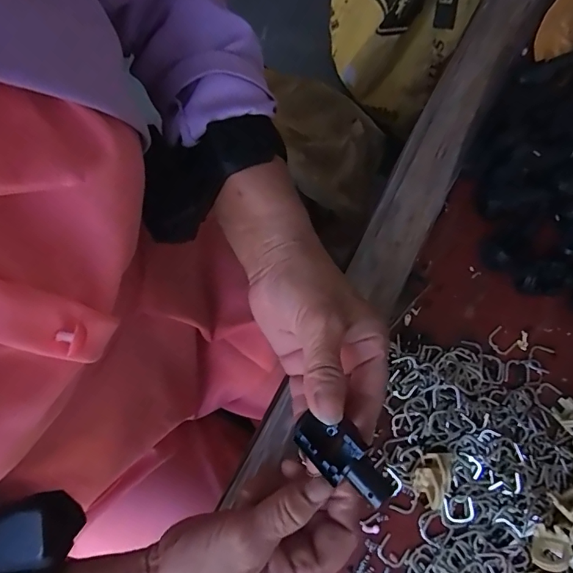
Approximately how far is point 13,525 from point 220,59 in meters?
0.26

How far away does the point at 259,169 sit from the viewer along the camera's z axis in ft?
0.83

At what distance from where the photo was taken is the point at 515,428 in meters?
0.30

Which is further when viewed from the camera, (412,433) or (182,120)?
(412,433)

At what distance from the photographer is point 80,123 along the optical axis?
0.18m

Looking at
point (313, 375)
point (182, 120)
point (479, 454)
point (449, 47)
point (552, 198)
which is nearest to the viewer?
point (313, 375)

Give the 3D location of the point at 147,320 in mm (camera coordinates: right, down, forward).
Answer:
(-97, 24, 316)

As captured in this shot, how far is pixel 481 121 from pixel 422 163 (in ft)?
0.20

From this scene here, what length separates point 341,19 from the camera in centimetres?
113.2

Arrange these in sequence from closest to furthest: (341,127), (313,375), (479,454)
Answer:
(313,375) < (479,454) < (341,127)

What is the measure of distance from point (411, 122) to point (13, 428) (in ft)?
3.62

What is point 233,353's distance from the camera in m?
0.42

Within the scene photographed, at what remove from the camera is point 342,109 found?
802mm

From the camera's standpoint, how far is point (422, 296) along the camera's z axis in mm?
326

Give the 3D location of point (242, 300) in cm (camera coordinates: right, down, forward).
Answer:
(-3.9, 1.3, 40.4)

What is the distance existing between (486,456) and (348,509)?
0.403 feet

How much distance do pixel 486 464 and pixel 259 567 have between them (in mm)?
173

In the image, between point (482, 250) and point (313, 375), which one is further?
point (482, 250)

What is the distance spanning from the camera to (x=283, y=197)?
255 mm

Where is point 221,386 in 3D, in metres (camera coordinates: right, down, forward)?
(-0.062, 0.096, 0.429)

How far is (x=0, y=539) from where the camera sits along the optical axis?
0.22 meters

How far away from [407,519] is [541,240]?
22.4 cm
